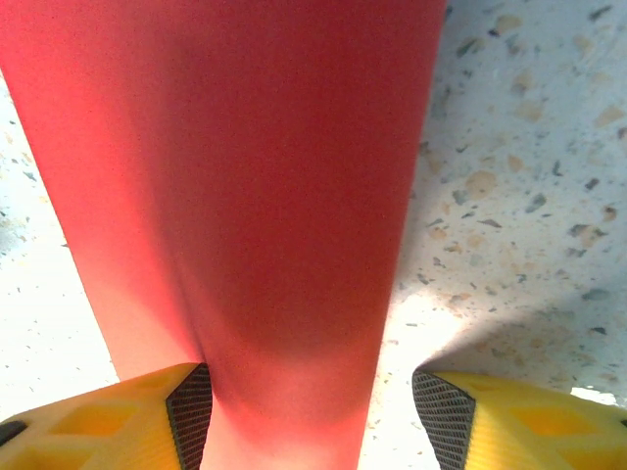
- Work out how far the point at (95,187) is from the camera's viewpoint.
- The point at (95,187) is at a depth of 92 mm.
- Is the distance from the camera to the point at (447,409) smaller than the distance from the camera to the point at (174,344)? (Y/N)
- Y
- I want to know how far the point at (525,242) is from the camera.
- The distance between the camera and the point at (525,242) comes out to 65 mm.
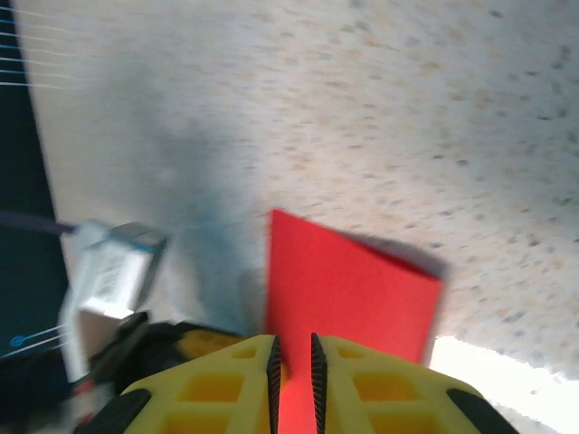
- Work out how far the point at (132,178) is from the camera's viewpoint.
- The point at (132,178) is at a depth of 323 mm.
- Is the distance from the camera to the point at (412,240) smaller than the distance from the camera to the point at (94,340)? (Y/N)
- Y
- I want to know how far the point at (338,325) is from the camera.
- The distance between the camera and the point at (338,325) comes out to 174 mm.
